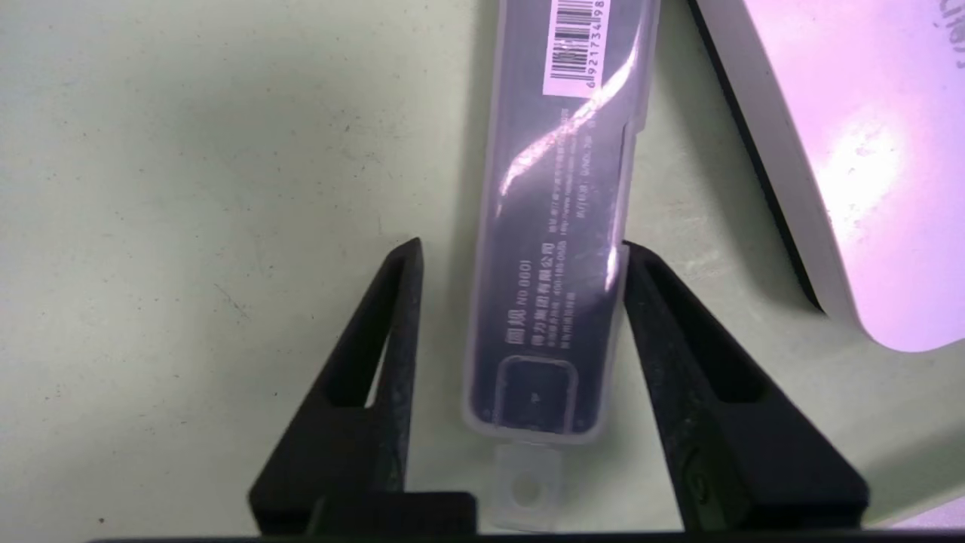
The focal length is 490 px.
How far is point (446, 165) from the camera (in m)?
0.127
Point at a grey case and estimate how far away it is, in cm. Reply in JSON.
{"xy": [555, 225], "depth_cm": 11.3}
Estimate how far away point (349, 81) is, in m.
0.127
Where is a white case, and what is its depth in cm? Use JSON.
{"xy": [868, 166], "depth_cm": 9.2}
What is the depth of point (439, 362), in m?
0.133
